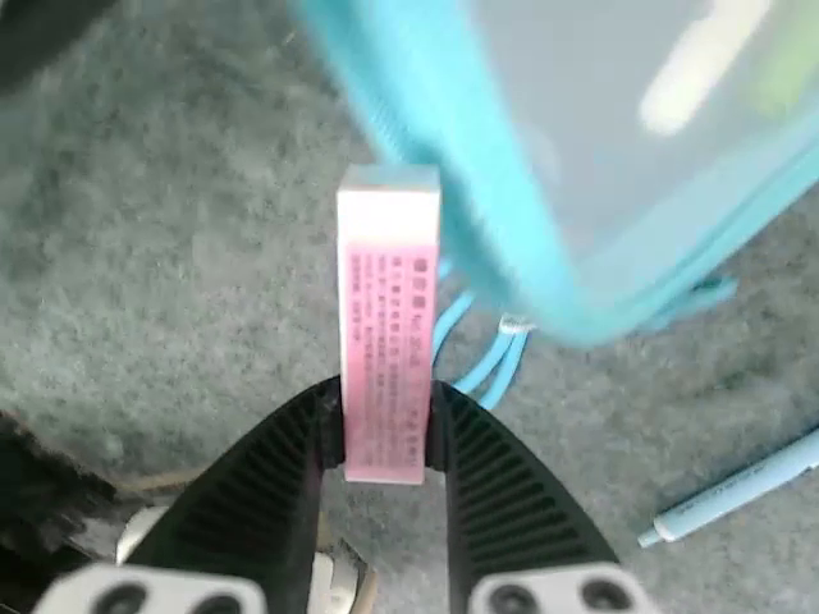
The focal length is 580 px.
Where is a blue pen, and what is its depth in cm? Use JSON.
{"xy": [742, 493], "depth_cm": 22.7}
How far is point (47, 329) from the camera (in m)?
0.21
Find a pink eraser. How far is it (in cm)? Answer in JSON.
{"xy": [387, 346], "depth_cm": 11.4}
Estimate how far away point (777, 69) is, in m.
0.17
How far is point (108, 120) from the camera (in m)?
0.17
